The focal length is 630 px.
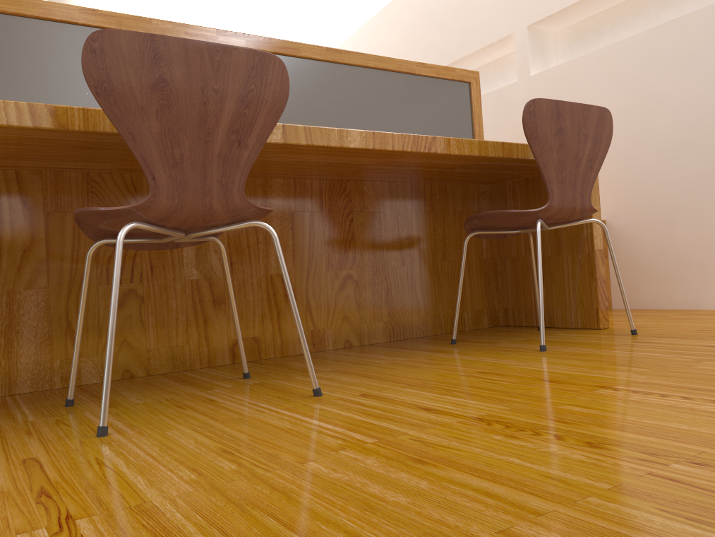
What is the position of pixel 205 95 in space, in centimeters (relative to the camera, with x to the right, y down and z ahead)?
(-28, -32, 115)

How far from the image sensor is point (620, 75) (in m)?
2.82

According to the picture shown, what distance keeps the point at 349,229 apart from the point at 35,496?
146 cm

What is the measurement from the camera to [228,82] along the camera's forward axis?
1179 millimetres

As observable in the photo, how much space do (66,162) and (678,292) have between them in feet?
7.79

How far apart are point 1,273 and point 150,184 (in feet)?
2.22

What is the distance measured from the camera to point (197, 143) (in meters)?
1.16

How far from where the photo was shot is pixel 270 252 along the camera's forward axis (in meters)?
1.94

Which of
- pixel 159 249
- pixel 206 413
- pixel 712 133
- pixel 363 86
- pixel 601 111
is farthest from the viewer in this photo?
pixel 712 133

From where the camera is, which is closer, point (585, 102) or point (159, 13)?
point (585, 102)

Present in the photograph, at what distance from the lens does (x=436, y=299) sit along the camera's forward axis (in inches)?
90.2

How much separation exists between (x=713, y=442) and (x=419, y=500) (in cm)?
39

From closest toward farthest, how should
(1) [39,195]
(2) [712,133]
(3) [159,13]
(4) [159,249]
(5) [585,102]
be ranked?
1. (4) [159,249]
2. (1) [39,195]
3. (2) [712,133]
4. (5) [585,102]
5. (3) [159,13]

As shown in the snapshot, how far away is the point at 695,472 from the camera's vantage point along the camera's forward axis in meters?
0.67

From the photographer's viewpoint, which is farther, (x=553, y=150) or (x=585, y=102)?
(x=585, y=102)

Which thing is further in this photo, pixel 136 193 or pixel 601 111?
pixel 601 111

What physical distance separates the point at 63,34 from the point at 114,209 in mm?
863

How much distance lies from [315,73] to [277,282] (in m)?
0.73

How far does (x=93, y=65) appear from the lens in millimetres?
1063

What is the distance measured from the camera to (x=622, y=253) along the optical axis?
285 centimetres

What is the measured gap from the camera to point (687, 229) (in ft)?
8.52

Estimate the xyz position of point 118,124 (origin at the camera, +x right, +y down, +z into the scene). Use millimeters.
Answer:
(-415, -250, 1090)

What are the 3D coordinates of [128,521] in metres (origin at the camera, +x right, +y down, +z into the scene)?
(-0.23, 0.26, 0.64)
